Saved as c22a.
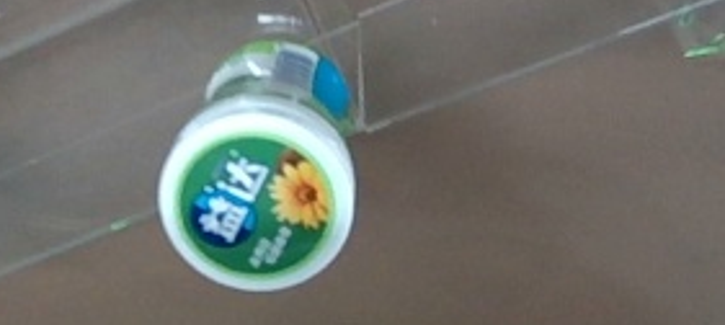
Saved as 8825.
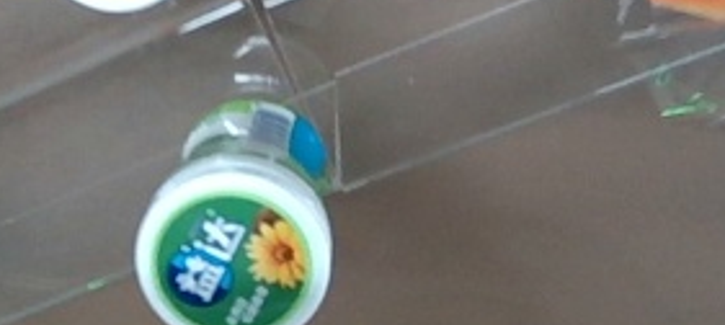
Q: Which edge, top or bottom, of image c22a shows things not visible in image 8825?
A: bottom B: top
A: A
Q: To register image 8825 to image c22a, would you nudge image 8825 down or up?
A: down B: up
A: B
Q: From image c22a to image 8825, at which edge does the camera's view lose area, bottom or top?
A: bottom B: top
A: A
